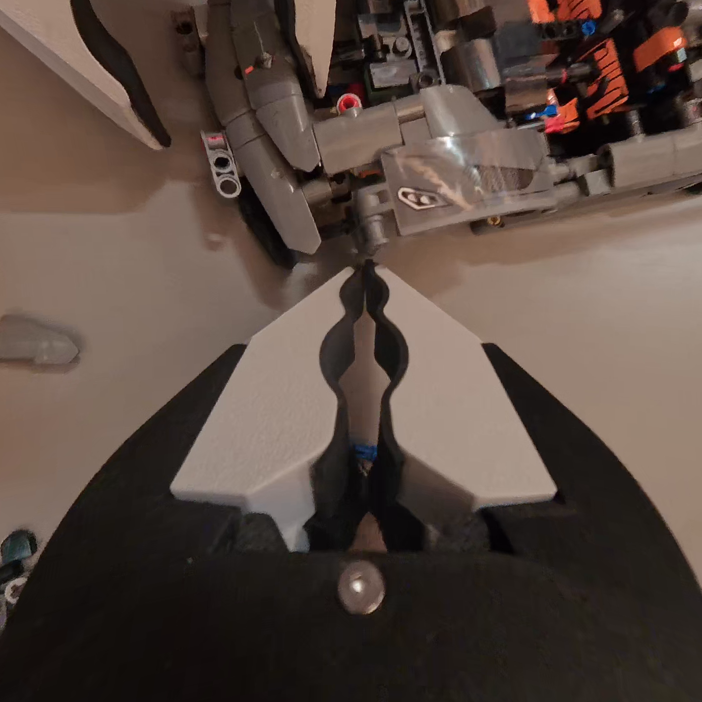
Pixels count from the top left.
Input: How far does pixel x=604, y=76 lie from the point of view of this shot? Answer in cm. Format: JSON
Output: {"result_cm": 12.9}
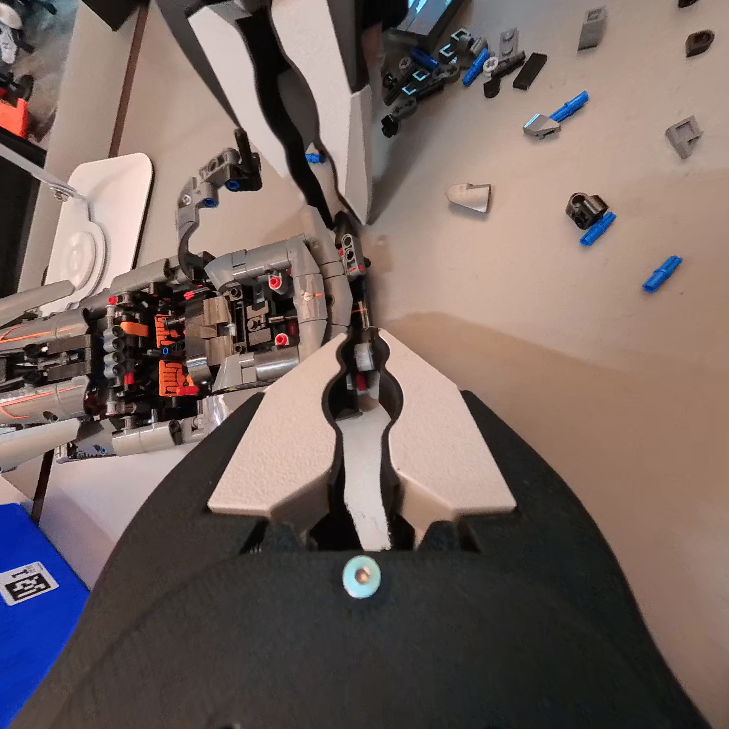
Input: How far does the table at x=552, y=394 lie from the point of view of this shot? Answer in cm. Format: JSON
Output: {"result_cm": 14.0}
